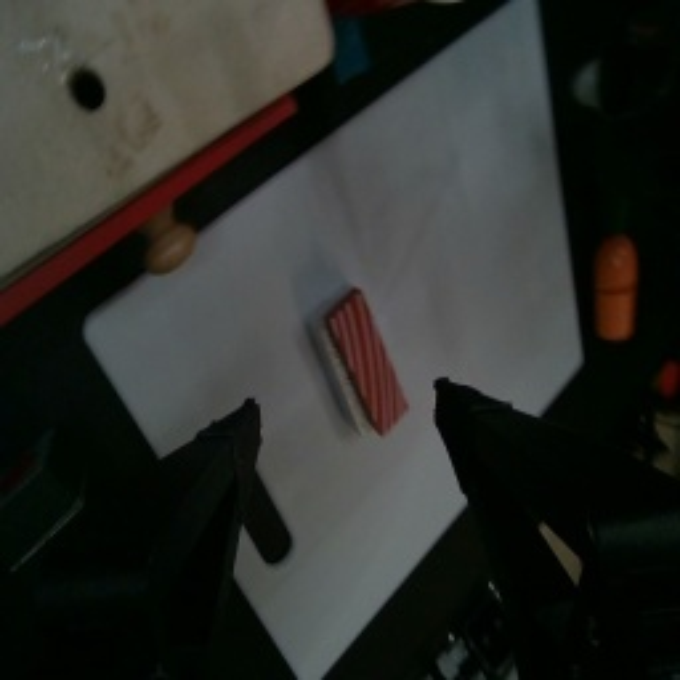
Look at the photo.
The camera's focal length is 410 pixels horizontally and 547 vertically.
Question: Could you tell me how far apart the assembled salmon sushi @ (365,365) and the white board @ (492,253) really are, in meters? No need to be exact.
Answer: 0.15 m

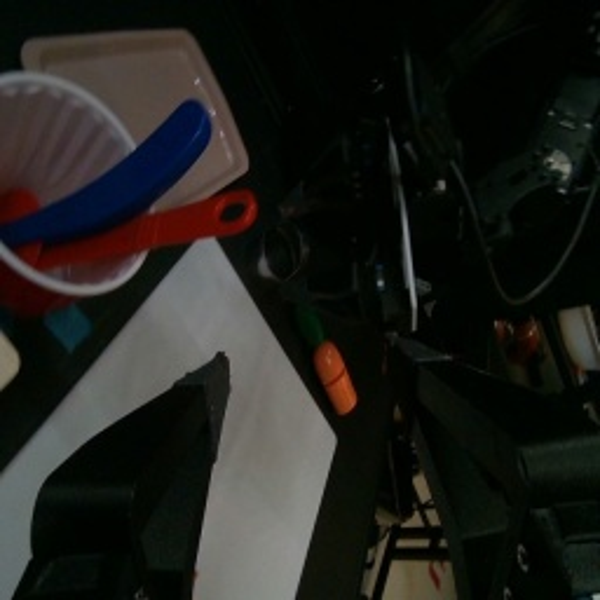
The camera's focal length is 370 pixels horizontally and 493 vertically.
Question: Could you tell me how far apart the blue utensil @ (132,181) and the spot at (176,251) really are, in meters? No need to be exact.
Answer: 0.16 m

